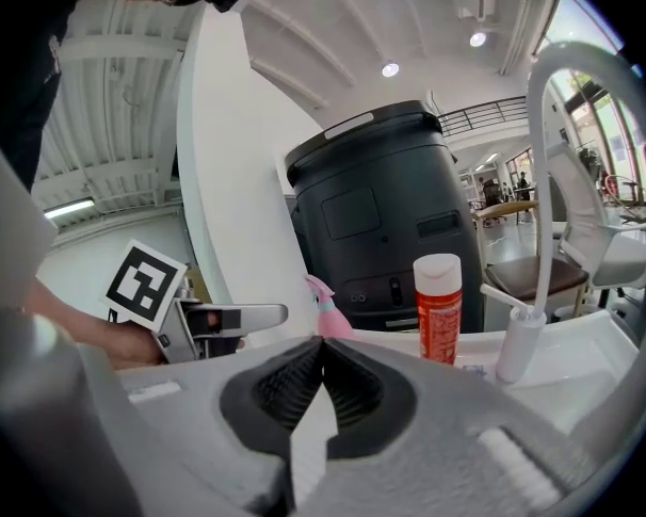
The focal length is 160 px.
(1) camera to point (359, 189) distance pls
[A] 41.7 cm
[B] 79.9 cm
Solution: A
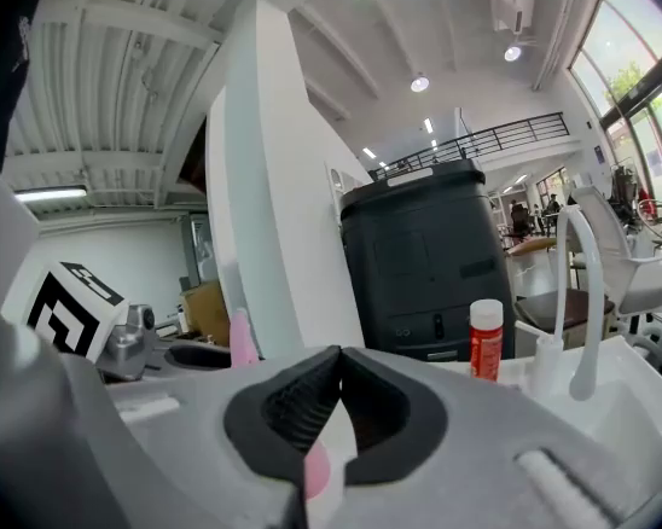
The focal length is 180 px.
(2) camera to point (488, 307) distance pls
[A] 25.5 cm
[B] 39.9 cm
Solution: A
